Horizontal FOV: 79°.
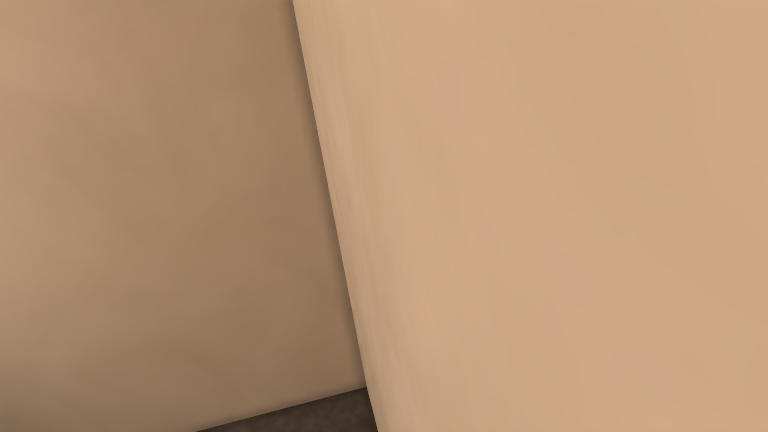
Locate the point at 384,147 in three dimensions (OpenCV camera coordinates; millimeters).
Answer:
(0, -42, 285)

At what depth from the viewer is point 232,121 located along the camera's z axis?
1120 millimetres

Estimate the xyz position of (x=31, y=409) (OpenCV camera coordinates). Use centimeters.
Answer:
(-98.0, 53.8, 129.0)

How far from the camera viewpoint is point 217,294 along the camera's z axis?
1.280 meters

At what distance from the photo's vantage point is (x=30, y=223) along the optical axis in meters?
1.108

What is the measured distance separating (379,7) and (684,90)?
0.606ft

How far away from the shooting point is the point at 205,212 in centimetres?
118.8

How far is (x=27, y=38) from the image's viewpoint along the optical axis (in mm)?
971

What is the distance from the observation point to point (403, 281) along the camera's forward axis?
1.048 ft

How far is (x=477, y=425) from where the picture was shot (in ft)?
0.661

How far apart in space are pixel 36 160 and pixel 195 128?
0.357 metres

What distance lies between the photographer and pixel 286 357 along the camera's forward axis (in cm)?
140.6

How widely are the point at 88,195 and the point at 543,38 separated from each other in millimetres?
1262

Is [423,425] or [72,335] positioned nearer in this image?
[423,425]

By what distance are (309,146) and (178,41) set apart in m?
0.372

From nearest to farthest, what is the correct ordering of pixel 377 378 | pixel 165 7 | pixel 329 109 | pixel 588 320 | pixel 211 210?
pixel 588 320 < pixel 329 109 < pixel 377 378 < pixel 165 7 < pixel 211 210

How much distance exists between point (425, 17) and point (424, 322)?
17.5 cm

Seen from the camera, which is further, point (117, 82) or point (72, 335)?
point (72, 335)

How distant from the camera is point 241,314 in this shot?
131.9cm

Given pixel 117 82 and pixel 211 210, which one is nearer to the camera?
pixel 117 82

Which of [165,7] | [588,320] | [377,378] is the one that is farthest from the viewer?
[165,7]

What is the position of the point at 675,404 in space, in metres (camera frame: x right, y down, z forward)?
(0.047, 0.030, 0.074)

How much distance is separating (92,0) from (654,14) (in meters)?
1.192
